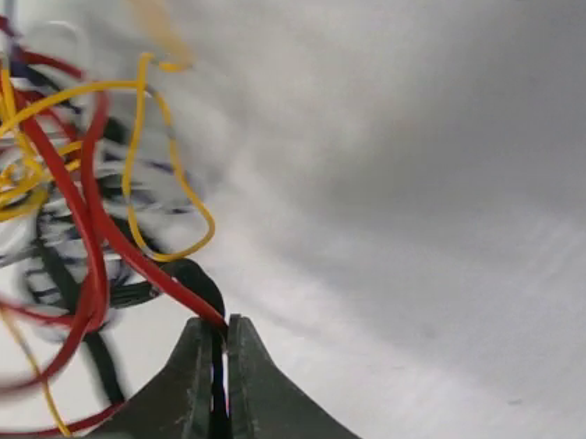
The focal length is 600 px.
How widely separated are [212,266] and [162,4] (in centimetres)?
8.2

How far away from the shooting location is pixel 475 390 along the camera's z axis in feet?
0.59

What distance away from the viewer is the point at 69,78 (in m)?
0.18

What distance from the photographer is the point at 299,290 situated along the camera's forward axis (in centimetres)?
18.8

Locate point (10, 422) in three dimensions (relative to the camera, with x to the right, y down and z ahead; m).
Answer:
(-0.154, 0.111, 0.307)

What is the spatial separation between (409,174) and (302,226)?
3.6 centimetres

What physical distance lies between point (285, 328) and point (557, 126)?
0.10 m

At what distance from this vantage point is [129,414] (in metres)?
0.08

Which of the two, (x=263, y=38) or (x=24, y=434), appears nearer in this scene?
(x=263, y=38)

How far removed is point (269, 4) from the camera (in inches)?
5.99

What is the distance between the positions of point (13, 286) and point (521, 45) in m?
0.21

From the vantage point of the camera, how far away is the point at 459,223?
0.16 meters

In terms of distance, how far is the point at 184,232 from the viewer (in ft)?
0.64

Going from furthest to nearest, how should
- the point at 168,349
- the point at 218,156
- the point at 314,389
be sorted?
the point at 168,349, the point at 314,389, the point at 218,156

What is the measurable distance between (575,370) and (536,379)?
10 mm

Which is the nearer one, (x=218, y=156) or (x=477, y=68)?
(x=477, y=68)

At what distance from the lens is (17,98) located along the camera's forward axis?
0.540ft

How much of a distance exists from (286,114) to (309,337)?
0.07 m

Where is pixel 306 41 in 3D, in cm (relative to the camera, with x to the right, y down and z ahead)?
(0.3, -4.4, 15.3)

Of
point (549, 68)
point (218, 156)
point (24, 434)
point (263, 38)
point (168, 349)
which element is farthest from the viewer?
point (24, 434)

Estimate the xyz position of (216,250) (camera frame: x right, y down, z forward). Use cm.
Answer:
(-2.5, 1.0, 19.4)

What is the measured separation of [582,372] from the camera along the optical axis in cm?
16.4

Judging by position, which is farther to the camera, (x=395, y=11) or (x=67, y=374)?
(x=67, y=374)
